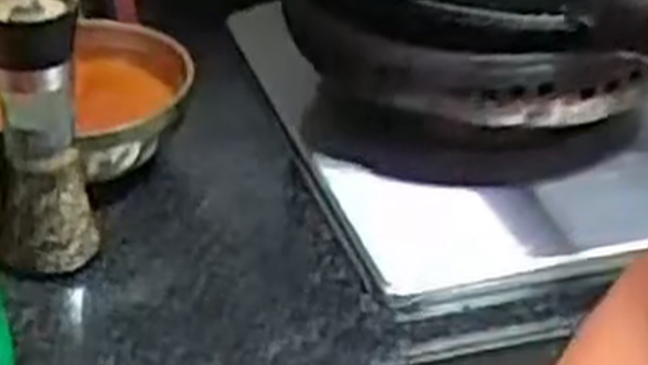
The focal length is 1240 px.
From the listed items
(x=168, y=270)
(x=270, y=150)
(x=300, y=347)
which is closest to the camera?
(x=300, y=347)

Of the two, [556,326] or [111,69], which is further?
[111,69]

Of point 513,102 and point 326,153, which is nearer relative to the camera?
point 513,102

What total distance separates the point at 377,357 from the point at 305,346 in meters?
0.047

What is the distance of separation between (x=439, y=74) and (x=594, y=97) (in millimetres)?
103

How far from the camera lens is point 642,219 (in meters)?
0.917

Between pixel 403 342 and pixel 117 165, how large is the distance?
23.0 cm

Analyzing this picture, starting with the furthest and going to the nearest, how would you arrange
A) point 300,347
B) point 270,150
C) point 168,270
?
point 270,150, point 168,270, point 300,347

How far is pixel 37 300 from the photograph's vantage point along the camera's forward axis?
772mm

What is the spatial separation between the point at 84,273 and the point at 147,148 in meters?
0.095

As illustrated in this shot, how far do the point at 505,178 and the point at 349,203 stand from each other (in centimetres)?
12.3

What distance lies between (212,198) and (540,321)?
0.801 feet

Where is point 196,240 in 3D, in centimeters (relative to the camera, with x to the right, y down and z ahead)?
(-8.7, 4.0, 84.6)

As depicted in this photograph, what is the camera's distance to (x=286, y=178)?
0.890 metres

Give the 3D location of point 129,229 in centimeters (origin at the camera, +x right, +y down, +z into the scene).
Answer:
(-13.2, 3.2, 83.8)

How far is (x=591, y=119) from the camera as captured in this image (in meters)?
0.848

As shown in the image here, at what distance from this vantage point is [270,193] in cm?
88.3

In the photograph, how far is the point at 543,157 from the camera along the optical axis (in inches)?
34.07

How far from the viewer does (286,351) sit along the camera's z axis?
2.450 feet

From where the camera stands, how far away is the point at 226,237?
84.7 cm

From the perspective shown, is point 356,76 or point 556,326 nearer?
point 556,326

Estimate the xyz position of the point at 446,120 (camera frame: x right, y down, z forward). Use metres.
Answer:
(0.082, -0.041, 0.829)

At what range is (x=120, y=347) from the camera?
73.5cm
